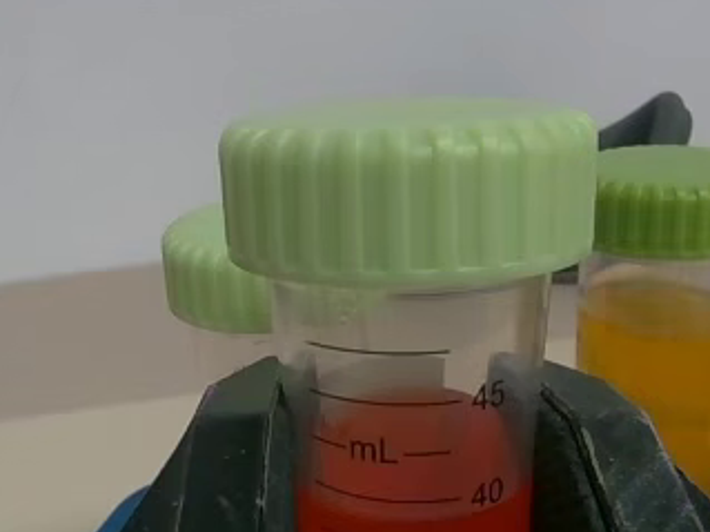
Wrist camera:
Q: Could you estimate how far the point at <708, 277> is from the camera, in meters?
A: ~0.150 m
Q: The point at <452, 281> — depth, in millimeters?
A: ~71 mm
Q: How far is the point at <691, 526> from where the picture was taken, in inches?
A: ~2.6 in
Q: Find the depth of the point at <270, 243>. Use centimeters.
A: ~7.4 cm
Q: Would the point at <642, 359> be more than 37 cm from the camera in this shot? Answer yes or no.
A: no
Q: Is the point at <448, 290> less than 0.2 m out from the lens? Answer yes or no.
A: yes
